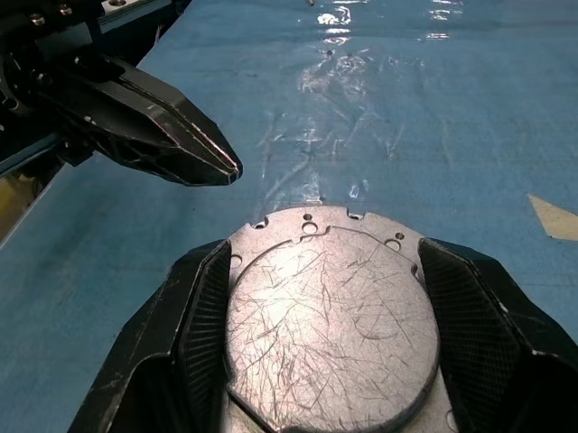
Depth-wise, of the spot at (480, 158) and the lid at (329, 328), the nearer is the lid at (329, 328).
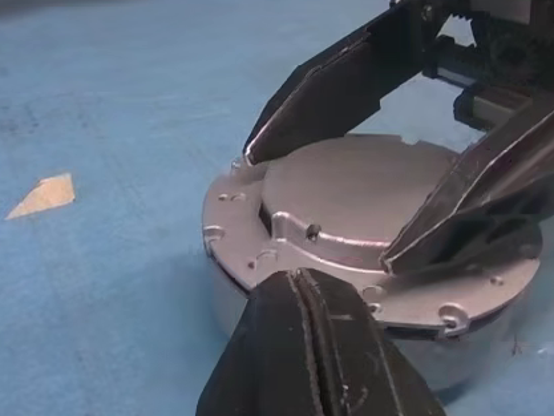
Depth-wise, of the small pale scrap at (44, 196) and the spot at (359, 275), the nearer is the spot at (359, 275).
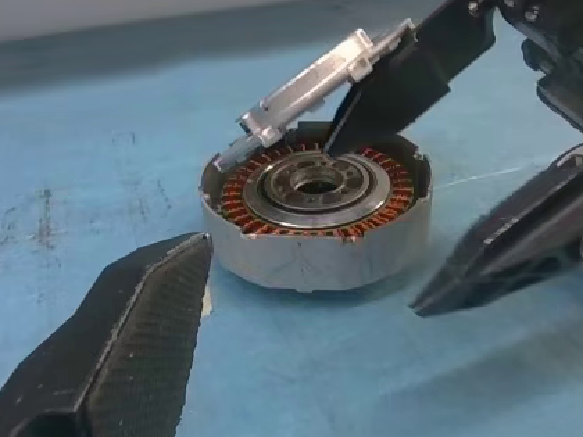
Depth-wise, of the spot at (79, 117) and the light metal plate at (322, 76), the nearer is the light metal plate at (322, 76).
